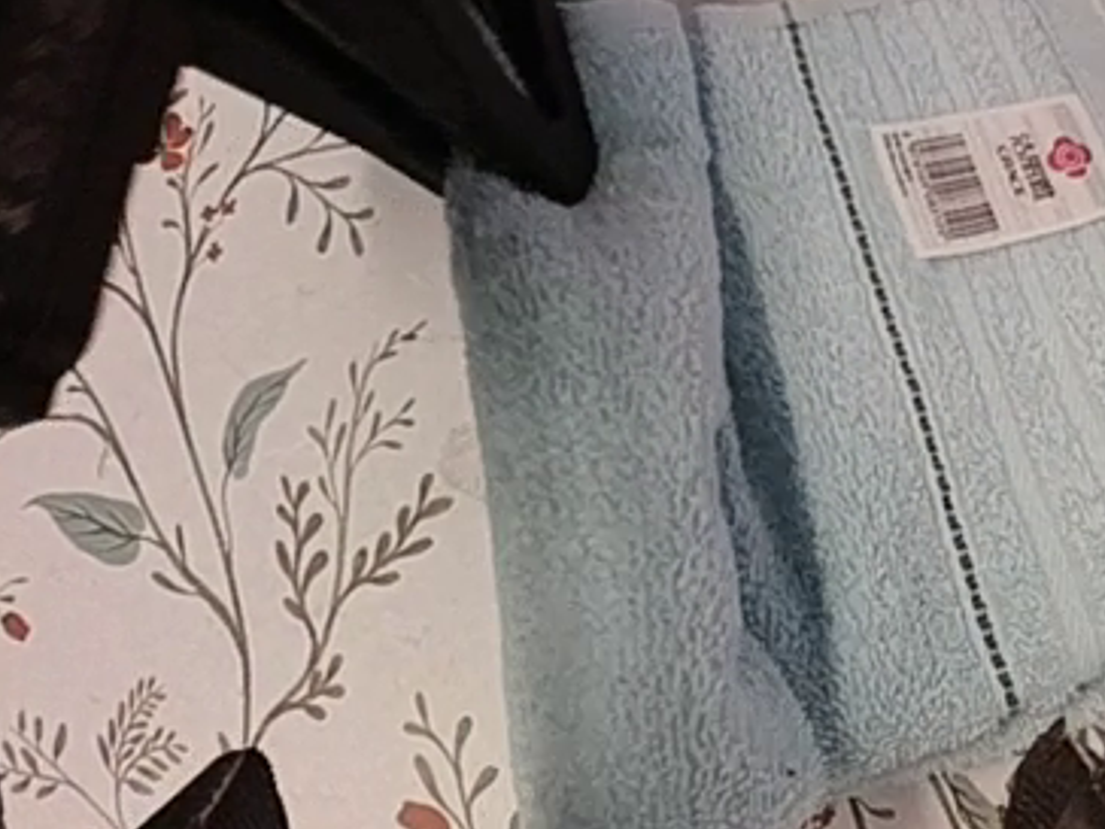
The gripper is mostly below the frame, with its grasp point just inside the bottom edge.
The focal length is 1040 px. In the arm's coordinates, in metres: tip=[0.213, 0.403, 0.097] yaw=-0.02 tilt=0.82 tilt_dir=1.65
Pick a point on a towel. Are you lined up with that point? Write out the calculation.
Towel: at (854, 502)
Where the gripper would land if lowered vertically: (683, 759)
Gap right in the picture ≈ 0.029 m
Gap up in the picture ≈ 0.042 m
Picture right, in the arm's axes = (cos(yaw), sin(yaw)) = (cos(-0.02), sin(-0.02)) = (1.000, -0.020)
Picture up, in the arm's axes = (-sin(yaw), cos(yaw)) = (0.020, 1.000)
Move = gap right * picture right + gap up * picture up = 0.029 * (1.000, -0.020) + 0.042 * (0.020, 1.000) = (0.030, 0.041) m
New position = tip + move = (0.213, 0.403) + (0.030, 0.041) = (0.243, 0.444) m
Length of the move = sqrt(0.030^2 + 0.041^2) = 0.051 m
Lined up (within 0.02 m)? 0.051 >= 0.02, so no
